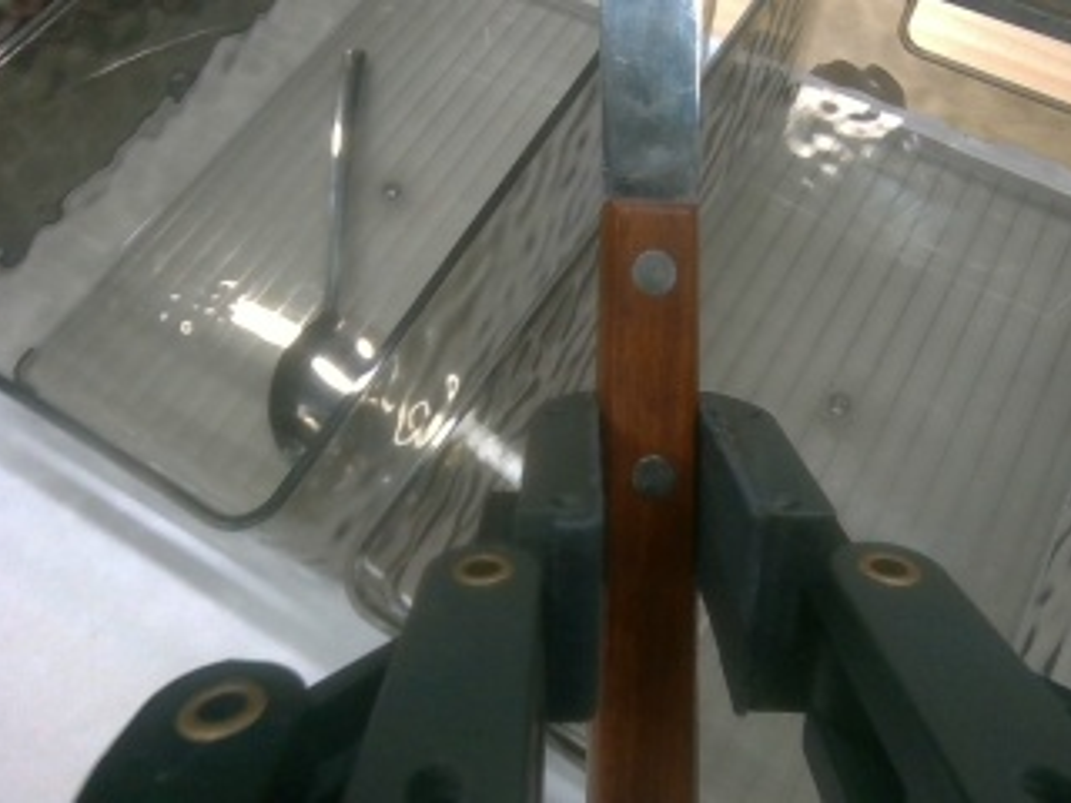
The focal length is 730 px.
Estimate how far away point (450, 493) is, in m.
0.16
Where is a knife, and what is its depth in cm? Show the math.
Pixel: (644, 727)
Opposite edges: (601, 401), (698, 402)
Size in the image = sqrt((698 - 601)^2 + (402 - 401)^2) = 97 px
Actual size ≈ 1.1 cm
Distance = focal length * actual size / size in the image = 730 * 1.1 / 97 = 8.3 cm
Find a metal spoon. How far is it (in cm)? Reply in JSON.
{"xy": [322, 373], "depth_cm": 24.7}
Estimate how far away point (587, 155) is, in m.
0.23
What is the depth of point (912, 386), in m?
0.24
